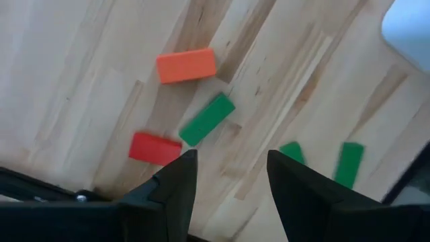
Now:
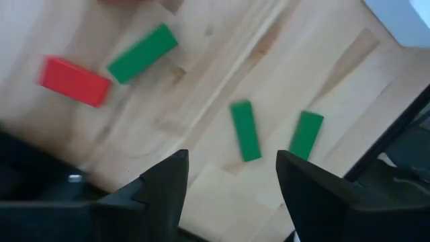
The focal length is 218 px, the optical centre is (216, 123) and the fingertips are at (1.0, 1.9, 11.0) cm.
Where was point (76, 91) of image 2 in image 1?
[154, 157]
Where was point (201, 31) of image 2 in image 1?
[251, 93]
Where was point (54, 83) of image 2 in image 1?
[139, 155]
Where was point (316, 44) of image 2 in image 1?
[351, 86]
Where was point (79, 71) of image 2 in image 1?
[157, 141]
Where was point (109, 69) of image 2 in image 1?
[181, 136]
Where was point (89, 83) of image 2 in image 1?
[164, 148]
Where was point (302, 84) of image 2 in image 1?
[341, 120]
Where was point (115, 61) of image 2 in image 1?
[185, 128]
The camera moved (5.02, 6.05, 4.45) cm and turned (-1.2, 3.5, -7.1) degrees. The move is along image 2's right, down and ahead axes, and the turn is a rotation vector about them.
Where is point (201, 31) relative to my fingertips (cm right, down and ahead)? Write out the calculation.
In image 1: (251, 93)
Lens distortion: small
Corrected for the turn = (251, 93) rotated by (1.2, -3.5, 7.1) degrees = (241, 92)
Parallax in y = 92 - 31 = 61 px
Pixels from centre = 92 - 123 = -31 px
Depth = (focal length * move down - pixels from centre * move ahead) / parallax = (218 * 6.05 - (-31) * 4.45) / 61 = (1318.9 - (-137.95)) / 61 = 1456.85 / 61 = 23.9 cm
Right of the camera = (x - centre x) * depth / focal length = (201 - 216) * 23.9 / 218 = -1.6 cm
Down from the camera = (y - centre y) * depth / focal length = (31 - 123) * 23.9 / 218 = -10.1 cm
Offset = (right, down, depth) - fingertips = (-1.6, -10.1, 23.9) - (1.0, 1.9, 11.0) = (-2.6, -12.0, 12.9) cm
Would closing now pinch that exact spot? no
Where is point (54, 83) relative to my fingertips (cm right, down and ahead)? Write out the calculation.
In image 1: (139, 155)
Lens distortion: small
Corrected for the turn = (139, 155) rotated by (1.2, -3.5, 7.1) degrees = (121, 140)
Parallax in x = 121 - 54 = 67 px
Pixels from centre = 121 - 216 = -95 px
Depth = (focal length * move right - pixels from centre * move ahead) / parallax = (218 * 5.02 - (-95) * 4.45) / 67 = (1094.36 - (-422.75)) / 67 = 1517.11 / 67 = 22.6 cm
Right of the camera: about -17.1 cm
Down from the camera: about -4.1 cm
Offset = (right, down, depth) - fingertips = (-17.1, -4.1, 22.6) - (1.0, 1.9, 11.0) = (-18.1, -6.0, 11.6) cm
Would closing now pinch that exact spot? no
